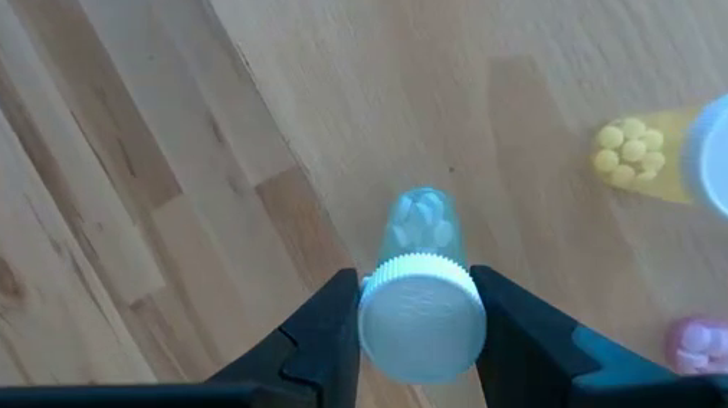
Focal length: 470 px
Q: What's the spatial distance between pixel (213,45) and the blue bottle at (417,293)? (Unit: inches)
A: approximately 10 in
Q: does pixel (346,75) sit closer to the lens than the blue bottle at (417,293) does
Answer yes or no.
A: no
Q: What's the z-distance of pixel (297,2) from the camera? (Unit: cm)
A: approximately 15 cm
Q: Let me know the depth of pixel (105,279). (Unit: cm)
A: approximately 33 cm
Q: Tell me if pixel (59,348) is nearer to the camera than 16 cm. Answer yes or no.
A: no
